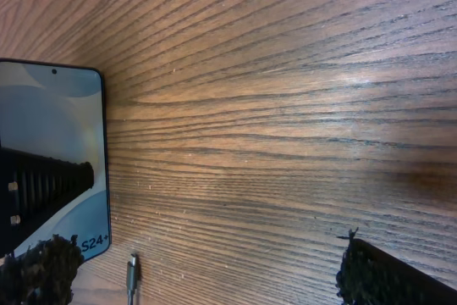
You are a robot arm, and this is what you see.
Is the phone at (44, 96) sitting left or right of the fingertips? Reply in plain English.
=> Left!
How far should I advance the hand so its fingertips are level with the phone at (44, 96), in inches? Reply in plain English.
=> 4.3 in along the approach axis.
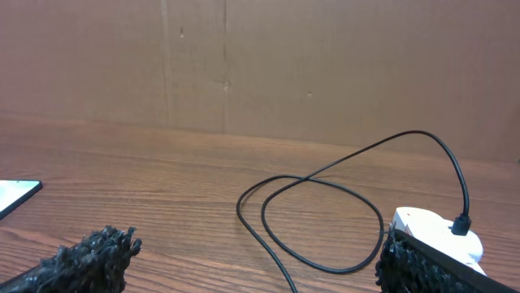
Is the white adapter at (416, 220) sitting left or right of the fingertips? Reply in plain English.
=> Right!
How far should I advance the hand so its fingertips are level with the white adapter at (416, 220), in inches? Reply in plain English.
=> 6.9 in along the approach axis.
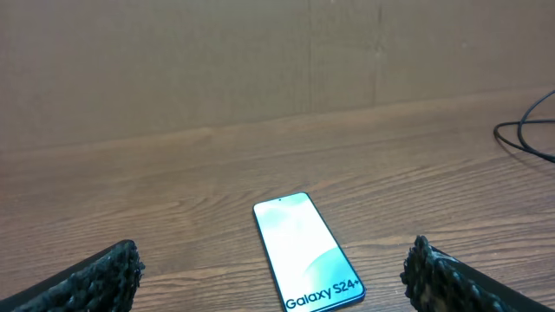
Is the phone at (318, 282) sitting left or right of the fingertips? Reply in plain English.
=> Right!
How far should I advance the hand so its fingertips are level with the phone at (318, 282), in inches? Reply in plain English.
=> 4.3 in along the approach axis.
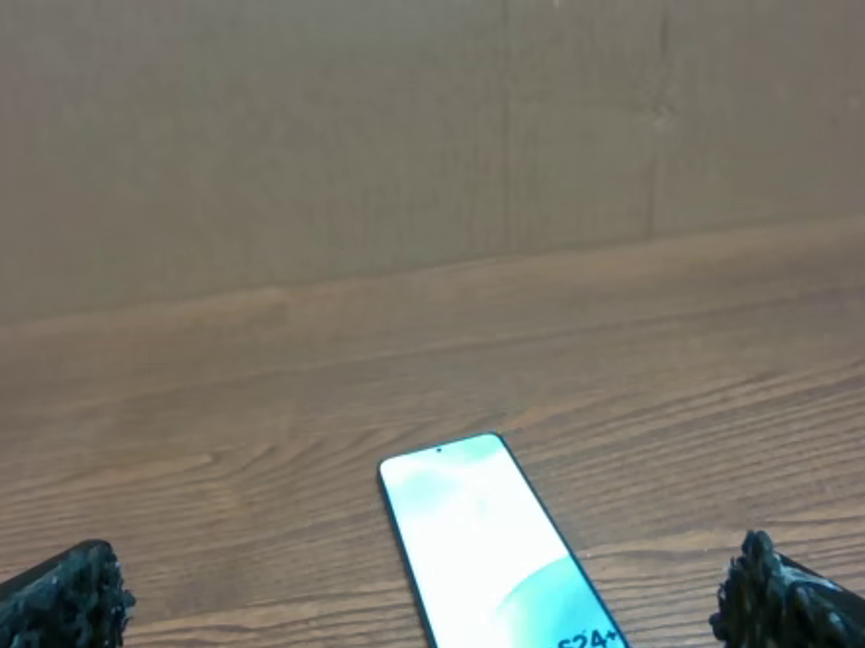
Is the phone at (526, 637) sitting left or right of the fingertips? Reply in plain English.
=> Right!
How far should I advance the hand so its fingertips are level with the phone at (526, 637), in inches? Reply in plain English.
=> 4.3 in along the approach axis.
